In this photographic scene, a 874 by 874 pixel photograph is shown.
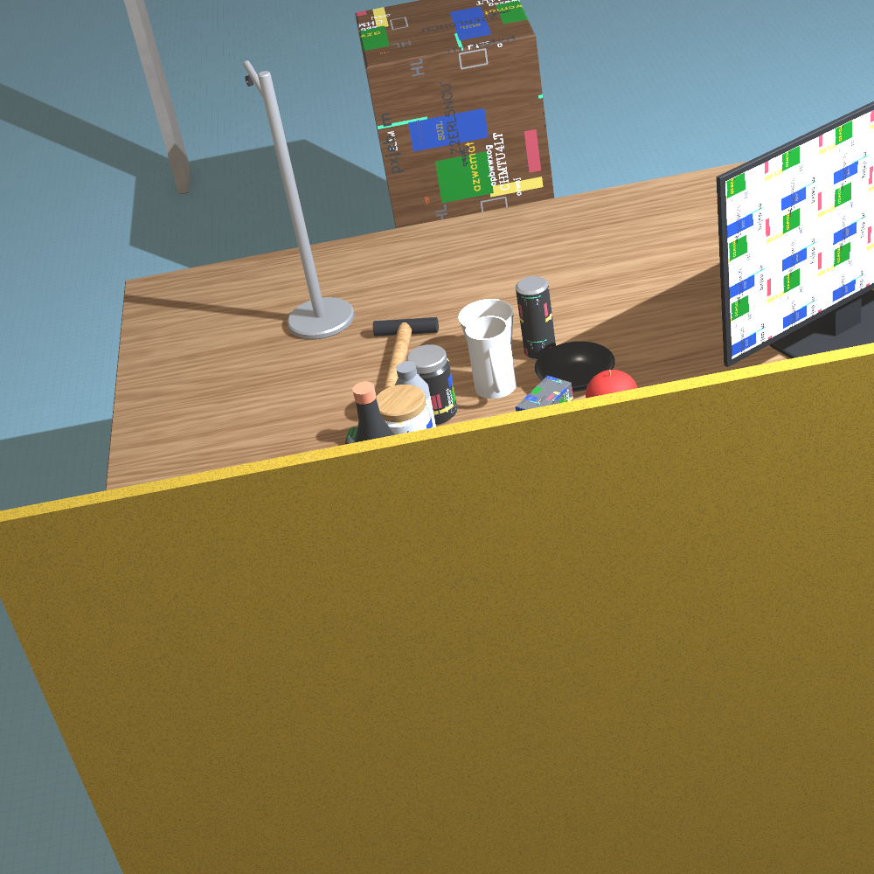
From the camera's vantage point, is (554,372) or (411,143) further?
(411,143)

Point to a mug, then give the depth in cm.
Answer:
(490, 357), 232.9 cm

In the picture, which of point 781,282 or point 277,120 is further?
point 277,120

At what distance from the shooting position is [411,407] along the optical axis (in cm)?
218.3

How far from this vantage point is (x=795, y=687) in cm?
200.5

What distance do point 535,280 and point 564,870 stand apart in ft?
2.983

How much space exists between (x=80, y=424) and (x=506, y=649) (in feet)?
6.641

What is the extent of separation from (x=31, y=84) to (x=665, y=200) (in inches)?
131.58

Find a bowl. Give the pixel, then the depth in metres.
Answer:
(574, 363), 2.439 metres

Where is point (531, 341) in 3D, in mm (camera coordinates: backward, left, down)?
(-2446, -154, -156)

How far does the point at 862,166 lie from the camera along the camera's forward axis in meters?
2.217

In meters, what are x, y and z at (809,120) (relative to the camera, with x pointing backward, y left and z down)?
(-4.340, -1.075, -0.914)

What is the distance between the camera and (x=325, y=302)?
2.687 m

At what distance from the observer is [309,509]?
1.730 m

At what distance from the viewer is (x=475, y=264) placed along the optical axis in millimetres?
2742

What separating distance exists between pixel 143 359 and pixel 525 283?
0.711 metres

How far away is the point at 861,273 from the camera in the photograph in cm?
233.0

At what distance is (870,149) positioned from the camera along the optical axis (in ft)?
7.251

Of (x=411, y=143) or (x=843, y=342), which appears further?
(x=411, y=143)
